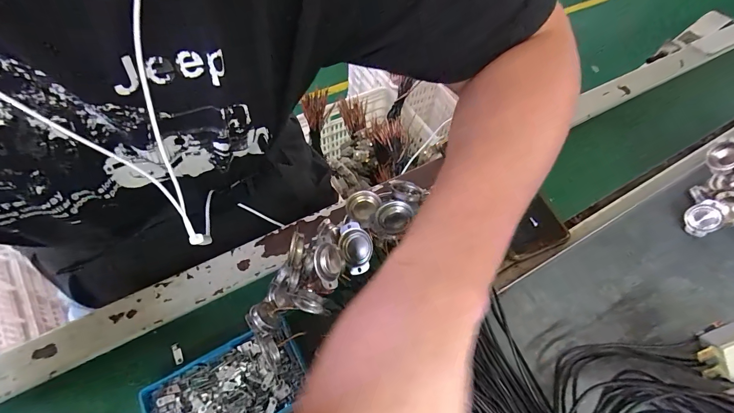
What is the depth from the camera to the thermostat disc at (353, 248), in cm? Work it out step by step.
Edge pixels: (347, 222), (366, 271)
Physical size across the line of sight: about 3.8 cm
Size in pixels = sqrt((366 - 347)^2 + (271 - 222)^2) = 53 px
Focal length: about 340 px
Distance from the camera = focal length * physical size / size in pixels = 340 * 3.8 / 53 = 24.4 cm
